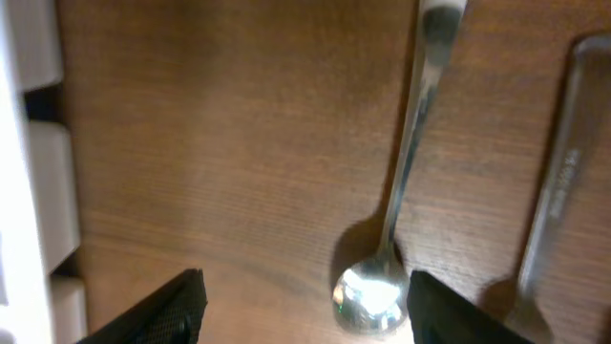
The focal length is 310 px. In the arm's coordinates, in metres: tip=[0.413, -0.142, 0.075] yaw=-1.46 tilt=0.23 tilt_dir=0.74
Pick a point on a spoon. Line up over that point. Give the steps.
Spoon: pixel (369, 291)
Where the gripper would land: (322, 201)
Offset right in the picture: about 0.028 m
Offset up in the picture: about -0.051 m
Picture right, in the arm's axes = (cos(yaw), sin(yaw)) = (cos(-1.46), sin(-1.46)) = (0.111, -0.994)
Picture up, in the arm's axes = (-sin(yaw), cos(yaw)) = (0.994, 0.111)
Move = offset right * picture right + offset up * picture up = 0.028 * (0.111, -0.994) + (-0.051) * (0.994, 0.111) = (-0.048, -0.033) m
New position = tip + move = (0.413, -0.142) + (-0.048, -0.033) = (0.365, -0.175) m
Distance to move = sqrt((-0.048)^2 + (-0.033)^2) = 0.058 m
Lined up before moving (within 0.02 m)? 0.058 >= 0.02, so no
